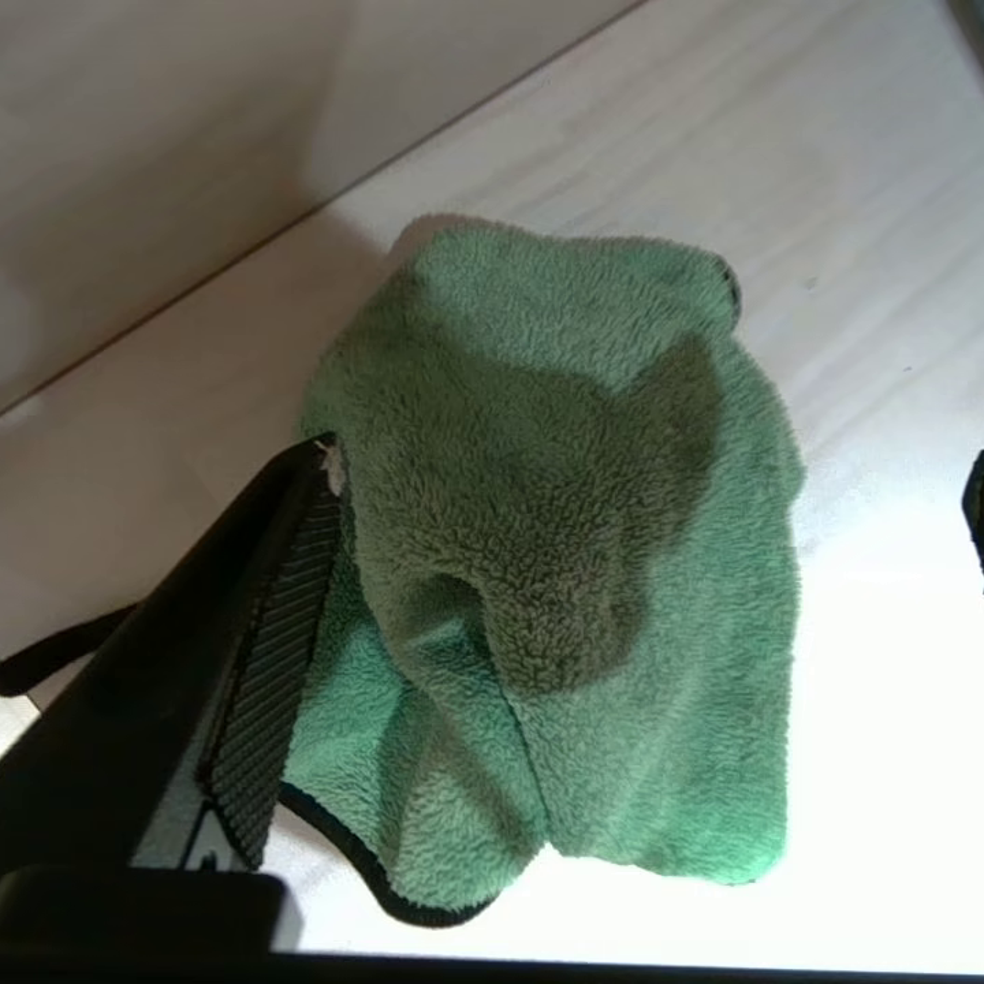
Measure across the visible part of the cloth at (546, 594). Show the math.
Physical size ≈ 13.8 cm
Edges: (536, 854), (562, 238)
Size in the image = √((562 - 536)² + (854 - 238)²) = 617 px
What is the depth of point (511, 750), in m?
0.198
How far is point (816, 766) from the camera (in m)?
0.270
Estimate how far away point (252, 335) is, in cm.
22.7
